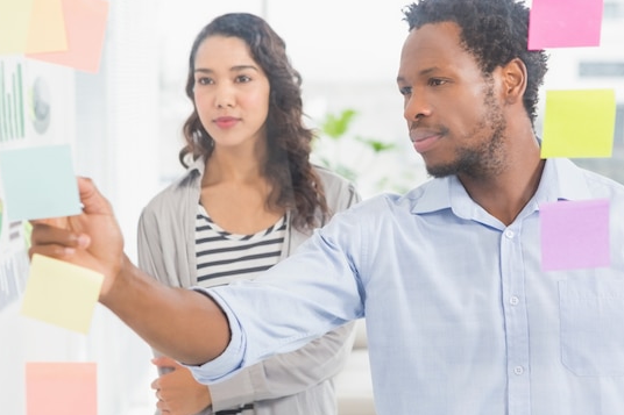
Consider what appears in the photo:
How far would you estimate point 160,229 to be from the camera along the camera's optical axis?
4.78 feet

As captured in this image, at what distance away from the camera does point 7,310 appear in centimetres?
199

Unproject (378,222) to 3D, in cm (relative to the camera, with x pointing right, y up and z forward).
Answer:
(8, -2, 115)

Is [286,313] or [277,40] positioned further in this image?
[277,40]

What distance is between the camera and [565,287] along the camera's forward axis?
1.10 metres

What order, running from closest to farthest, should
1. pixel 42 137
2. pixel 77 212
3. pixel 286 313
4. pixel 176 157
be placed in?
1. pixel 77 212
2. pixel 286 313
3. pixel 42 137
4. pixel 176 157

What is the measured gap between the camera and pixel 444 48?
1.13m

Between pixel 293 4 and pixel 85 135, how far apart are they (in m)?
1.32

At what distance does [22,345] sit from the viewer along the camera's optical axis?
2.21 meters

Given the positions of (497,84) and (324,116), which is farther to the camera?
(324,116)

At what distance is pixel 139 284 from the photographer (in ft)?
2.93

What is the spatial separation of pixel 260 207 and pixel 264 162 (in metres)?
0.11

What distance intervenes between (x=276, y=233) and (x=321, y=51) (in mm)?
2541

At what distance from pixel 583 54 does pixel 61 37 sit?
3.75 m

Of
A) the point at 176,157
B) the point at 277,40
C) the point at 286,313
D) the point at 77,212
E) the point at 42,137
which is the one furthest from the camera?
the point at 176,157

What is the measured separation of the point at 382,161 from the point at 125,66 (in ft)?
4.64

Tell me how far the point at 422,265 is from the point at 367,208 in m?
0.10

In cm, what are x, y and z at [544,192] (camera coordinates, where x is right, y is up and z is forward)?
(29, 2, 115)

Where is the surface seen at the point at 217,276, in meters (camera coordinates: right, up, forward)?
(-0.15, -0.11, 1.44)

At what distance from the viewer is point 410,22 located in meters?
1.19

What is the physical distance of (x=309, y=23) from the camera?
386cm

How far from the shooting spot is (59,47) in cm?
89

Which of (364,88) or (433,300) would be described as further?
(364,88)
